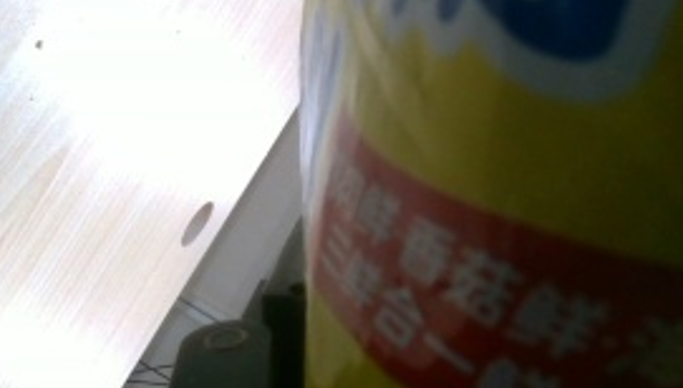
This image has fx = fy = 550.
the spot at pixel (386, 379) camera distance (cm) = 6.3
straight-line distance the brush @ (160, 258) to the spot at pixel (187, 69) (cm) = No brush in this image.
